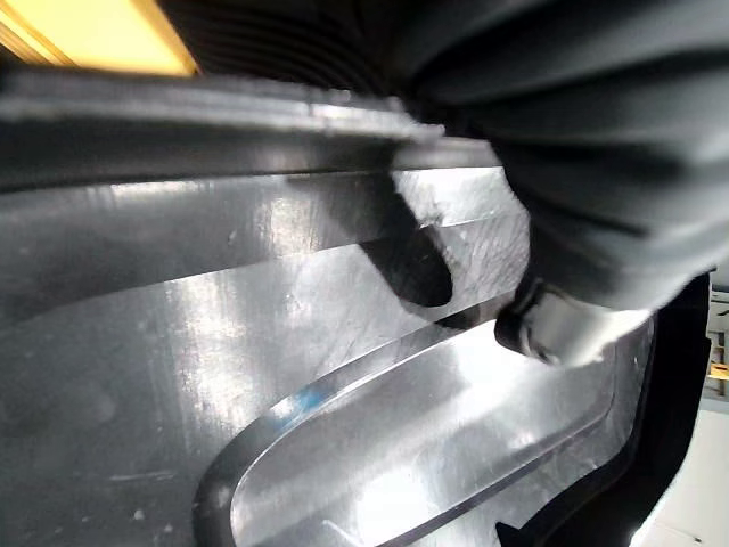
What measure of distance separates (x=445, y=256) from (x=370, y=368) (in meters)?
0.04

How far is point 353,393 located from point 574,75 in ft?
0.29

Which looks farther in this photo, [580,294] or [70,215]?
[580,294]

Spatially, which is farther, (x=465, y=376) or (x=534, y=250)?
(x=465, y=376)

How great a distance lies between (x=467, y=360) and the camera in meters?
0.13

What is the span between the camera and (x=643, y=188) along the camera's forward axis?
1.95 inches

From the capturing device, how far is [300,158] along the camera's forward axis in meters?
0.06

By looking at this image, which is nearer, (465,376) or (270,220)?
(270,220)

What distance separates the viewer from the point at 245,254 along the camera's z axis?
0.204 feet

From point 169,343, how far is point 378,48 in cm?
5.8

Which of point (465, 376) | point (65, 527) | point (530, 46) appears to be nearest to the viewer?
point (530, 46)

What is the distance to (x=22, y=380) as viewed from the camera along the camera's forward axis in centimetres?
5.1

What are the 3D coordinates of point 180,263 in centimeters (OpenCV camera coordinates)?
(-3.2, -0.3, 5.7)

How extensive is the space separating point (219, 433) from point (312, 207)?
0.168 feet

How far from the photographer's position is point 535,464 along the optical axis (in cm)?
17.6

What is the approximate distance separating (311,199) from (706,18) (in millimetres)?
57

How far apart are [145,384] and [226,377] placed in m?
0.01

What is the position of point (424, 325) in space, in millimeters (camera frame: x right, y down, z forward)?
(16, 14, 109)

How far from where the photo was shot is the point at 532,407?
0.17 metres

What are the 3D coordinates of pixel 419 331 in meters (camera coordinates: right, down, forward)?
(0.015, 0.016, 0.110)

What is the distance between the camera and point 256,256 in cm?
6.4

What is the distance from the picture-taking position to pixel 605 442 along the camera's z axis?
193 mm

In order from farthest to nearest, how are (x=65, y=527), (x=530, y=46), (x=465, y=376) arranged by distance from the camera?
(x=465, y=376)
(x=65, y=527)
(x=530, y=46)
